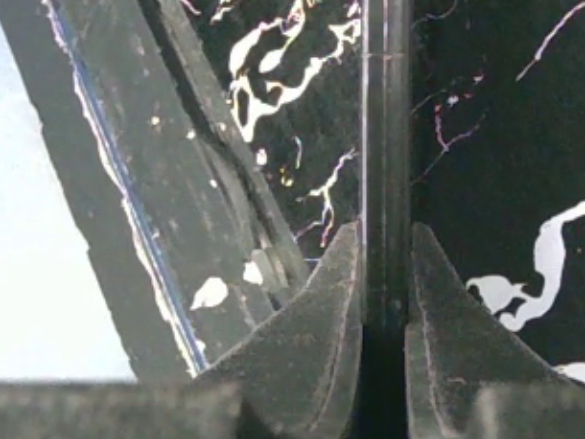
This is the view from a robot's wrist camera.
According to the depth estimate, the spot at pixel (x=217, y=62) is 38.2 centimeters from the camera.
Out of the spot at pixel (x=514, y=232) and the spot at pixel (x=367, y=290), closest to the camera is the spot at pixel (x=367, y=290).
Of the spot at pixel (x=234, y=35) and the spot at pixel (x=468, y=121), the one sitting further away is the spot at pixel (x=234, y=35).
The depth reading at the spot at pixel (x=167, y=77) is 41.4 centimeters.
